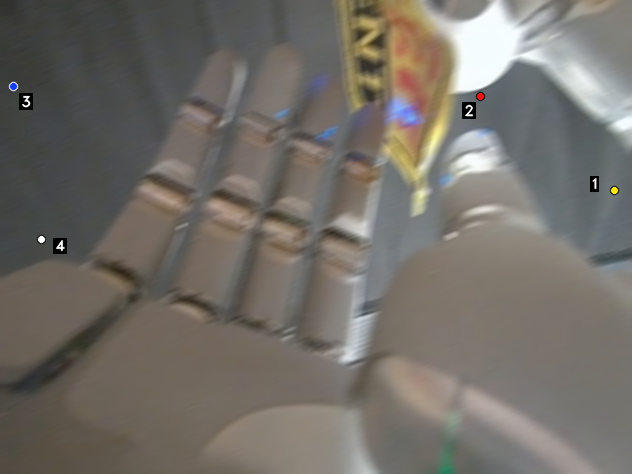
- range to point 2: 0.601 m
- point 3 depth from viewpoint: 0.444 m
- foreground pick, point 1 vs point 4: point 4
